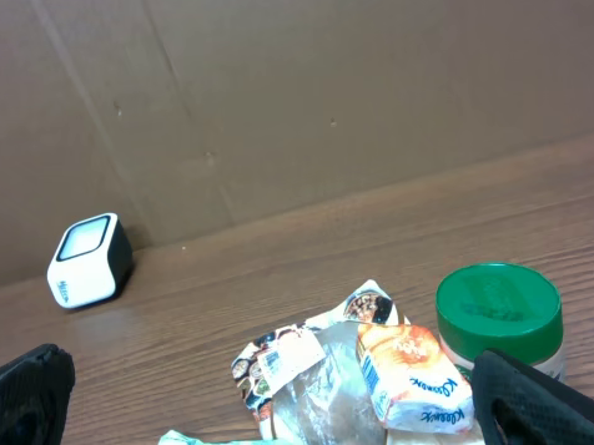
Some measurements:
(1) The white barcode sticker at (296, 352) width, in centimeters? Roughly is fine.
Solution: About 5 cm
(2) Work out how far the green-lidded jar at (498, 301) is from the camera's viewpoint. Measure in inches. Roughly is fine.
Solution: About 9 in
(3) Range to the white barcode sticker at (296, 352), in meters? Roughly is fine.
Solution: About 0.31 m
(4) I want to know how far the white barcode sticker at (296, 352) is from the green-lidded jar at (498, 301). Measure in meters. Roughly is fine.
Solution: About 0.15 m
